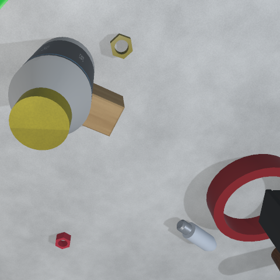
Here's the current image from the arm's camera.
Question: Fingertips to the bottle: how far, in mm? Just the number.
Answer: 75

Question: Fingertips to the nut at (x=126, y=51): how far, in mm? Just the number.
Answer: 162

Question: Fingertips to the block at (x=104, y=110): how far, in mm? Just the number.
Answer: 142

